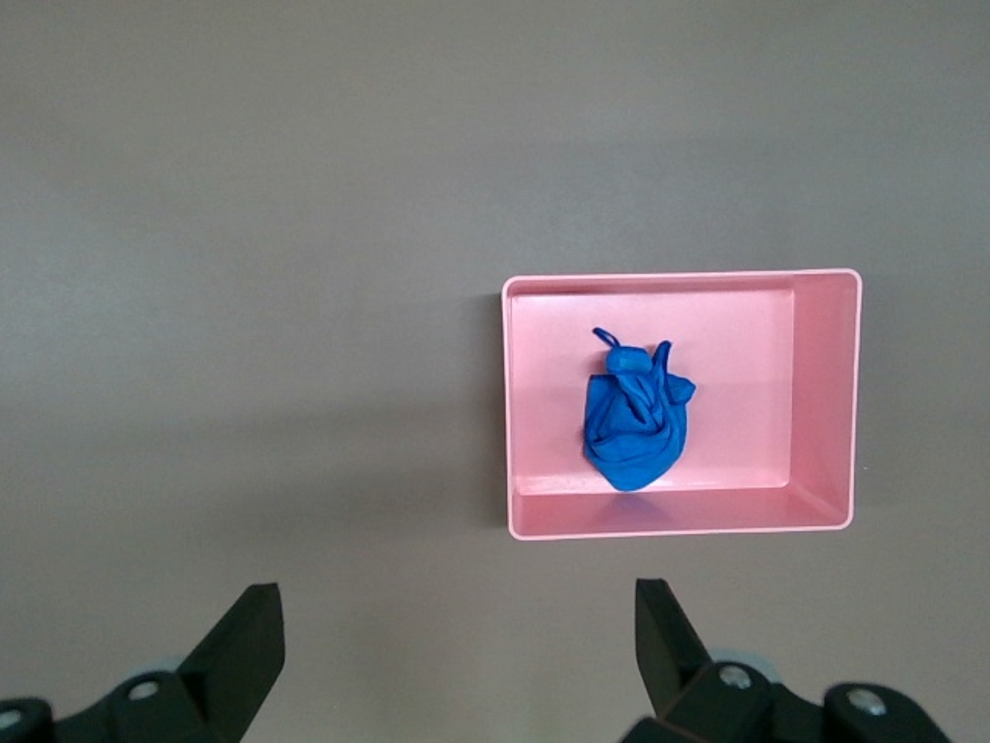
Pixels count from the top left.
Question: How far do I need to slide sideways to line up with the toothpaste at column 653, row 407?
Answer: not visible

Question: How should the TCP move vertically in its camera image, up or down, to point straight at the pink bin at column 682, row 279?
Answer: up

